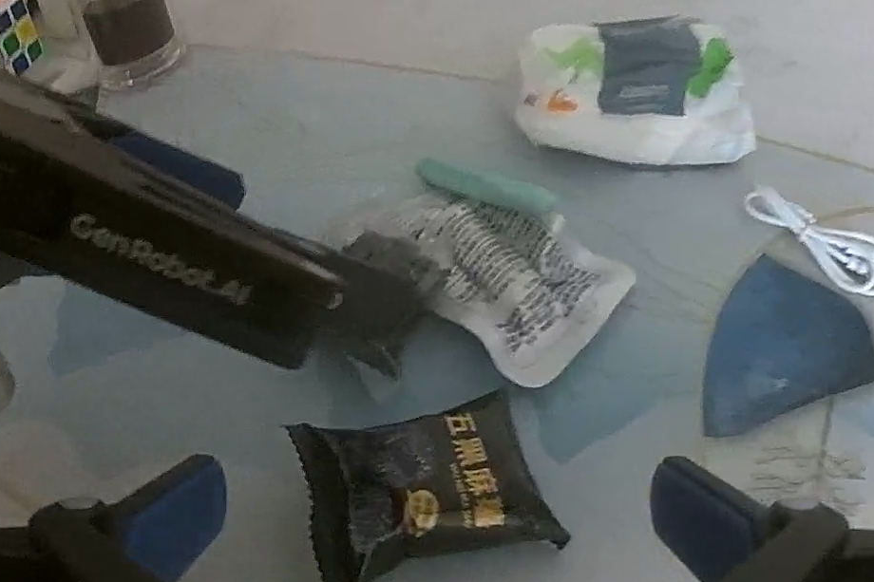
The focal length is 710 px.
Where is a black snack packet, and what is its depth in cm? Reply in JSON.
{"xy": [438, 483], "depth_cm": 18.8}
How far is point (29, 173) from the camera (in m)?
0.106
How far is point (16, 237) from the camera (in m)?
0.109
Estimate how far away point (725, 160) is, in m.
0.302
